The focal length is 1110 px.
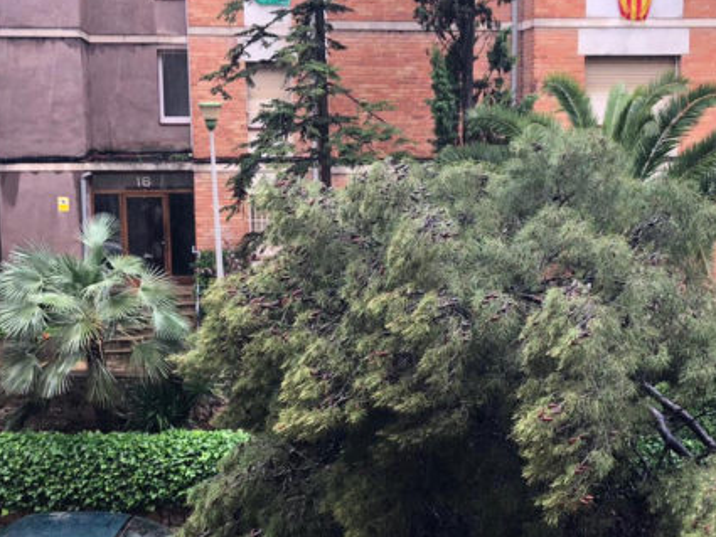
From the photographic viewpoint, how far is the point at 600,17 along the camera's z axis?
64.3ft

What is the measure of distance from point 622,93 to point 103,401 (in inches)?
334

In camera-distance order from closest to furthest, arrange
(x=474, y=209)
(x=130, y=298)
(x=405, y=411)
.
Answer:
(x=405, y=411), (x=474, y=209), (x=130, y=298)

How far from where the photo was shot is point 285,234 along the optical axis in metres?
9.09

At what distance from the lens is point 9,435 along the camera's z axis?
49.7ft

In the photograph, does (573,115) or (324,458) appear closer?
(324,458)

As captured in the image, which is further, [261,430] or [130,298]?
[130,298]

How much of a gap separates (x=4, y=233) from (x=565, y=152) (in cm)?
1838

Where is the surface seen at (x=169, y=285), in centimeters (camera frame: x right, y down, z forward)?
(-259, 24, 1547)

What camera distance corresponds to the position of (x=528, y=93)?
65.4ft

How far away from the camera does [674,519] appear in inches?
304

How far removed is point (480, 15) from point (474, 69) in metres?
2.42

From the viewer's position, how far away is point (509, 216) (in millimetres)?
9321

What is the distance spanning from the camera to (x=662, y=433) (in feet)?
27.1

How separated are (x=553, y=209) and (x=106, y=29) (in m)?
19.7

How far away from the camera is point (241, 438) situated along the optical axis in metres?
14.9

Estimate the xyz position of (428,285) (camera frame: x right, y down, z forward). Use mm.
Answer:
(513, 122, 8023)

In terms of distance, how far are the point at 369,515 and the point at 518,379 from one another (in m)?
1.54

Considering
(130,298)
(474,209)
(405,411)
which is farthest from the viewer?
(130,298)

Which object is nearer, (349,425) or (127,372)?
(349,425)

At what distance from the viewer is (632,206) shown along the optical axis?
9.30 meters

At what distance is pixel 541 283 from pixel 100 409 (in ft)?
30.0

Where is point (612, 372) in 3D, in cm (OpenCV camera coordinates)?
(171, 70, 737)
